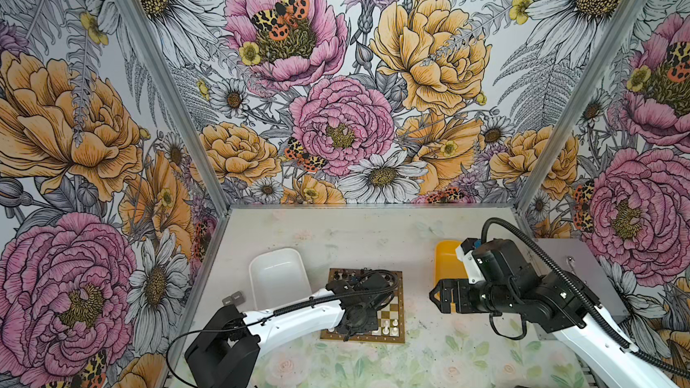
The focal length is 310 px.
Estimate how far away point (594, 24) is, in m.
0.814
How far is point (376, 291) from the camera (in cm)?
66.5
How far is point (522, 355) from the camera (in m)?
0.865
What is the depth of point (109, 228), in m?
0.707
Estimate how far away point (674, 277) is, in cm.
67.7
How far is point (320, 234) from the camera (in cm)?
115.9
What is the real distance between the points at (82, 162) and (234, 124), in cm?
46.3
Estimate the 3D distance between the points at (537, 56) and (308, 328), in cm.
94.7
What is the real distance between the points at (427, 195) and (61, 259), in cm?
109.9
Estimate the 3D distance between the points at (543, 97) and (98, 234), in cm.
124.2
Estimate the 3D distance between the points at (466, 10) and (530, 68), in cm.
25.5
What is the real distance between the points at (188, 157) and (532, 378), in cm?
123.4
